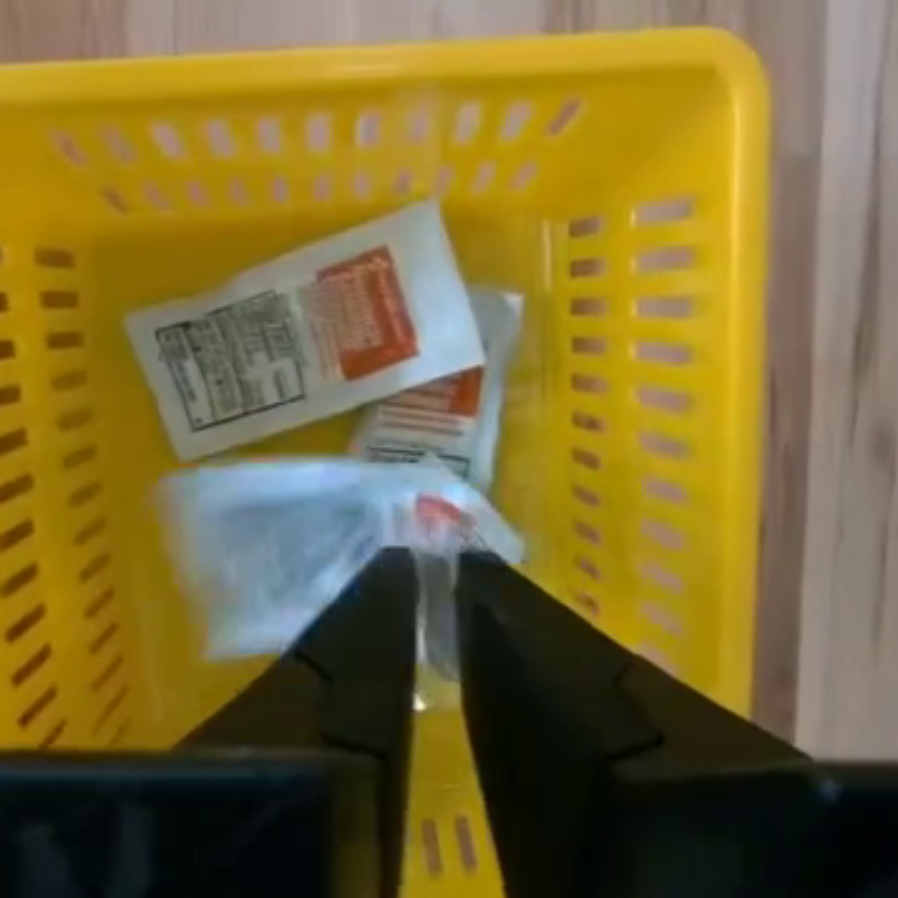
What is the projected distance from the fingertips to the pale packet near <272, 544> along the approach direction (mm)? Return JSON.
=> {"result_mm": 45}
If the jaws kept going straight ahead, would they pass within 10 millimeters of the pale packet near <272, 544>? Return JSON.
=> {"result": false}
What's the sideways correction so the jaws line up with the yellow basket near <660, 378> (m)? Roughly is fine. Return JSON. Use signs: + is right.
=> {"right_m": 0.03}
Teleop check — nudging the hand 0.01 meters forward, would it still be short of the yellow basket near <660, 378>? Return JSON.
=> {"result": true}
